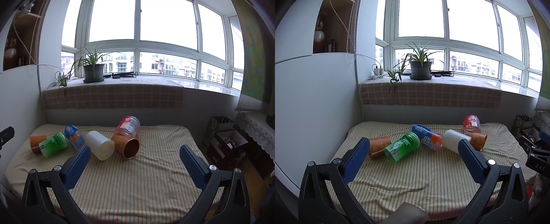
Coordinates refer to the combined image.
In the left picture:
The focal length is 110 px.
viewer distance to the cloth at (x=137, y=181) (centimetres) = 25.3
the surface at (x=198, y=74) camera distance (centimetres) = 123.5
true distance the surface at (x=127, y=50) to the cloth at (x=137, y=181) (centimetres) = 127.1
